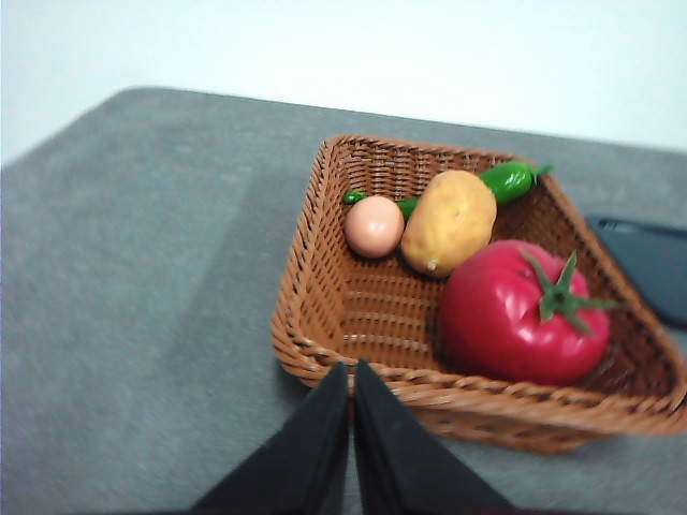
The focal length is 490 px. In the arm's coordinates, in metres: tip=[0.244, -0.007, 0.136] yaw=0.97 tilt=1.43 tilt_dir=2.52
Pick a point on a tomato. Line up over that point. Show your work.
Tomato: pixel (522, 313)
Spot straight below the gripper: below the image
Gap right in the image ≈ 0.086 m
Gap up in the image ≈ 0.097 m
Image right, in the arm's axes = (cos(yaw), sin(yaw)) = (cos(0.97), sin(0.97)) = (0.565, 0.825)
Image up, in the arm's axes = (-sin(yaw), cos(yaw)) = (-0.825, 0.565)
Move = gap right · image right + gap up · image up = 0.086 · (0.565, 0.825) + 0.097 · (-0.825, 0.565) = (-0.031, 0.126) m
Goal = tip + move = (0.244, -0.007) + (-0.031, 0.126) = (0.213, 0.119) m
Length of the move = √((-0.031)² + 0.126²) = 0.130 m
Already lined up (within 0.02 m)? 0.130 ≥ 0.02, so no
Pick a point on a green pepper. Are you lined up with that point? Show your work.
Green pepper: pixel (506, 180)
Spot straight below the gripper: below the image
Gap right in the image ≈ 0.132 m
Gap up in the image ≈ 0.290 m
Image right, in the arm's axes = (cos(yaw), sin(yaw)) = (cos(0.97), sin(0.97)) = (0.565, 0.825)
Image up, in the arm's axes = (-sin(yaw), cos(yaw)) = (-0.825, 0.565)
Move = gap right · image right + gap up · image up = 0.132 · (0.565, 0.825) + 0.290 · (-0.825, 0.565) = (-0.165, 0.273) m
Goal = tip + move = (0.244, -0.007) + (-0.165, 0.273) = (0.079, 0.266) m
Length of the move = √((-0.165)² + 0.273²) = 0.319 m
Lined up (within 0.02 m)? 0.319 ≥ 0.02, so no
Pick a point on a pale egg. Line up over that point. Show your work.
Pale egg: pixel (373, 227)
Spot straight below the gripper: below the image
Gap right in the image ≈ 0.023 m
Gap up in the image ≈ 0.214 m
Image right, in the arm's axes = (cos(yaw), sin(yaw)) = (cos(0.97), sin(0.97)) = (0.565, 0.825)
Image up, in the arm's axes = (-sin(yaw), cos(yaw)) = (-0.825, 0.565)
Move = gap right · image right + gap up · image up = 0.023 · (0.565, 0.825) + 0.214 · (-0.825, 0.565) = (-0.164, 0.140) m
Goal = tip + move = (0.244, -0.007) + (-0.164, 0.140) = (0.080, 0.133) m
Length of the move = √((-0.164)² + 0.140²) = 0.216 m
Already lined up (within 0.02 m)? 0.216 ≥ 0.02, so no
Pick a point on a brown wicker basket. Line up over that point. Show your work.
Brown wicker basket: pixel (322, 268)
Spot straight below the gripper: below the image
Gap right in the image ≈ -0.009 m
Gap up in the image ≈ 0.154 m
Image right, in the arm's axes = (cos(yaw), sin(yaw)) = (cos(0.97), sin(0.97)) = (0.565, 0.825)
Image up, in the arm's axes = (-sin(yaw), cos(yaw)) = (-0.825, 0.565)
Move = gap right · image right + gap up · image up = -0.009 · (0.565, 0.825) + 0.154 · (-0.825, 0.565) = (-0.132, 0.080) m
Goal = tip + move = (0.244, -0.007) + (-0.132, 0.080) = (0.112, 0.073) m
Length of the move = √((-0.132)² + 0.080²) = 0.154 m
Already lined up (within 0.02 m)? 0.154 ≥ 0.02, so no
